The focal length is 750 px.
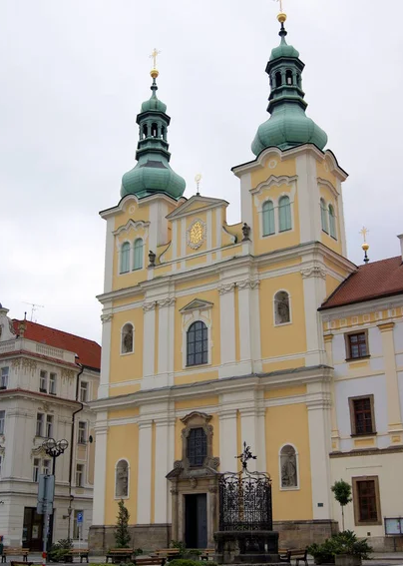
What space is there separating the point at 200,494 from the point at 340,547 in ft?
40.7

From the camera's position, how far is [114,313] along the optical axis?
132 feet

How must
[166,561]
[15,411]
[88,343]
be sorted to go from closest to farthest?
[166,561], [15,411], [88,343]

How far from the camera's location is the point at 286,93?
38929mm

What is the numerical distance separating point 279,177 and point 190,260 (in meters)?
6.06

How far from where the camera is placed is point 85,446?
4905 centimetres

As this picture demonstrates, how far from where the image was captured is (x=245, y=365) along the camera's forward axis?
33522mm

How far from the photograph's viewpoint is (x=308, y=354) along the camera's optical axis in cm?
3208

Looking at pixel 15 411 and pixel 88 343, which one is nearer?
pixel 15 411

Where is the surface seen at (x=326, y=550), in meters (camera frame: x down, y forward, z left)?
(8.31, 23.39, -3.89)

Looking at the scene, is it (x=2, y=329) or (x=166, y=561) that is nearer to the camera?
(x=166, y=561)

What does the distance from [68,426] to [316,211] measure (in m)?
22.9

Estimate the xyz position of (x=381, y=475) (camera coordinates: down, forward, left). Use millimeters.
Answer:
(7438, 29066, -6956)

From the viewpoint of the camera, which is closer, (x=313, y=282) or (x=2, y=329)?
(x=313, y=282)

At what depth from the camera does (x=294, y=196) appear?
115 feet

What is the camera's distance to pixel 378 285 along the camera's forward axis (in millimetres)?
32350

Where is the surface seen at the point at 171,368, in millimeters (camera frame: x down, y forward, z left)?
(4158, 36502, 1475)

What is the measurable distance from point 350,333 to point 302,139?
34.5 feet

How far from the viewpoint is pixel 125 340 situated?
39.5m

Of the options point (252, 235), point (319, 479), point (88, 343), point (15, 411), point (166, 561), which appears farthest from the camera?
point (88, 343)

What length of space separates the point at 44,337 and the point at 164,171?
52.7 feet

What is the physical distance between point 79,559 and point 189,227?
54.6 ft

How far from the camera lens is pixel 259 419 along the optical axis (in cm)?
3280
